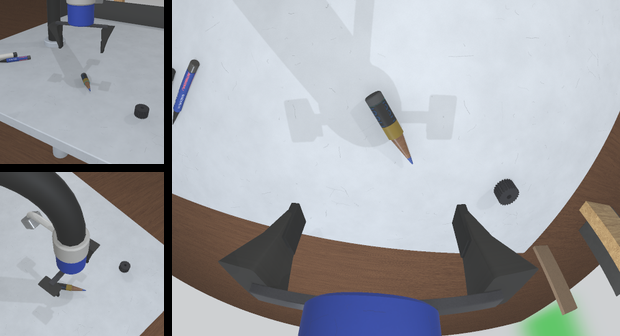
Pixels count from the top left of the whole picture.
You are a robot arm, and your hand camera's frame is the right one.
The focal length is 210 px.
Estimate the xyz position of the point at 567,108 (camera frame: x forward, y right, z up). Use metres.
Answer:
(0.214, 0.227, 0.079)

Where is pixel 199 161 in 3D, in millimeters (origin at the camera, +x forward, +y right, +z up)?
(237, -308, 10)

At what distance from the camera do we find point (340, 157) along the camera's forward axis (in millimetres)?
247

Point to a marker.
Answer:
(388, 121)

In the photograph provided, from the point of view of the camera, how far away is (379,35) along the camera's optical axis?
173mm

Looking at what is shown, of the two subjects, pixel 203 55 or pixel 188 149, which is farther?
pixel 188 149

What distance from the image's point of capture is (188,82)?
0.16m

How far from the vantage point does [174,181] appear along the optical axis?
0.842ft

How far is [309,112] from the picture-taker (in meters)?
0.21

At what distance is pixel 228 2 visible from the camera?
5.10 inches

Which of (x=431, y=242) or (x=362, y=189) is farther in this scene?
(x=431, y=242)

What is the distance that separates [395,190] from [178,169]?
15.51 inches

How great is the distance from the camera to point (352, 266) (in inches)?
62.23

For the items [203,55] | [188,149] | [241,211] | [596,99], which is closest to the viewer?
[203,55]

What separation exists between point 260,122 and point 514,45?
29.6 cm

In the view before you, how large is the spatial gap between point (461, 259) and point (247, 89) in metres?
1.78

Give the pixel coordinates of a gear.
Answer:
(506, 192)

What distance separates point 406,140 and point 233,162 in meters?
0.24

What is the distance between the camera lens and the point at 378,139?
235mm
